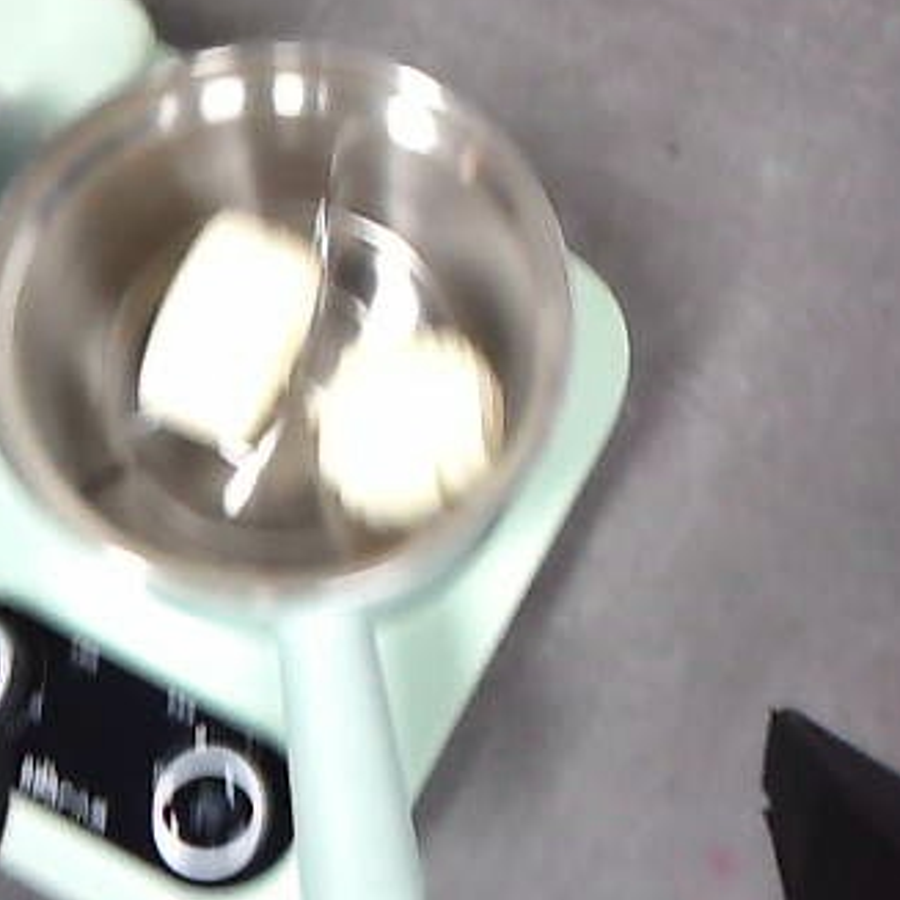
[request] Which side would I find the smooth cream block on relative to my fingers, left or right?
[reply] Left.
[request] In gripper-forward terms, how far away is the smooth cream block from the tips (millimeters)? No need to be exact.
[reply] About 217 mm.
